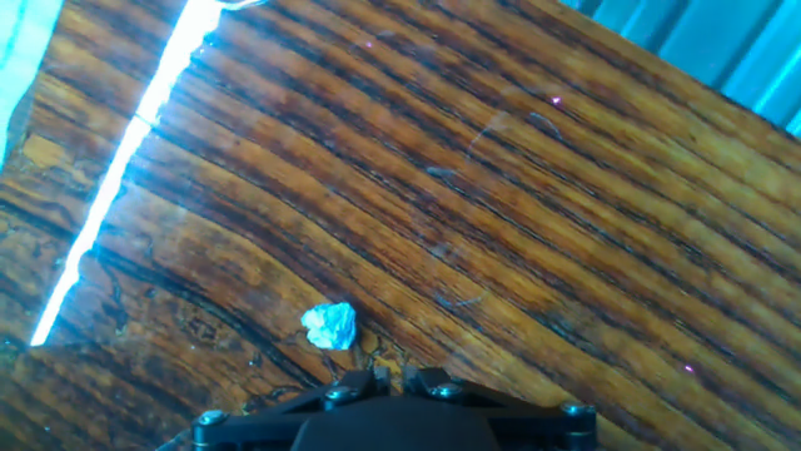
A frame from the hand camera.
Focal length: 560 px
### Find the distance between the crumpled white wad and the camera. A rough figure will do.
340 mm.

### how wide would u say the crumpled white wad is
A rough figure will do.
34 mm.

